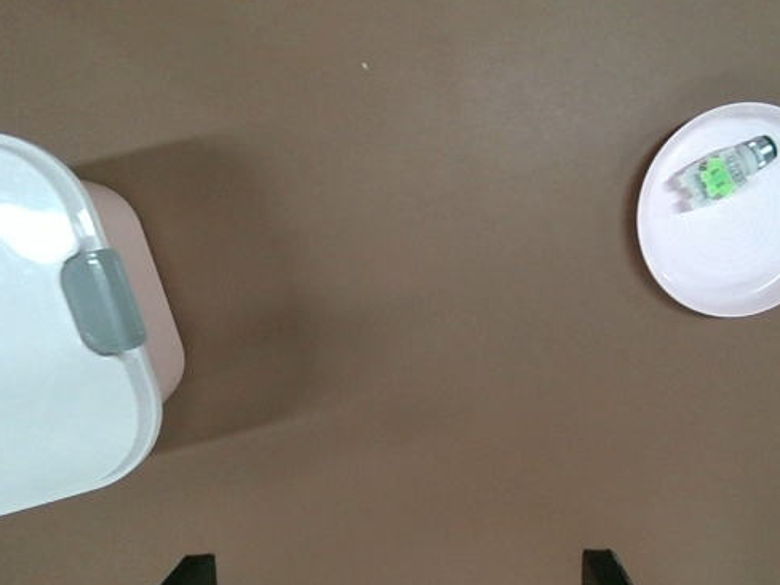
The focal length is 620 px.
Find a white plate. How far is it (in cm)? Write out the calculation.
Location: (734, 256)
Edges: (740, 104), (740, 315)
Span in the image = 315 − 104 = 211 px
Real span ≈ 18.4 cm
Distance from the camera = focal length × real span ÷ span in the image = 620 × 18.4 ÷ 211 = 54.1 cm
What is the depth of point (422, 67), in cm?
51.7
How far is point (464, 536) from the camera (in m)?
0.605
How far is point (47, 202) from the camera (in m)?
0.376
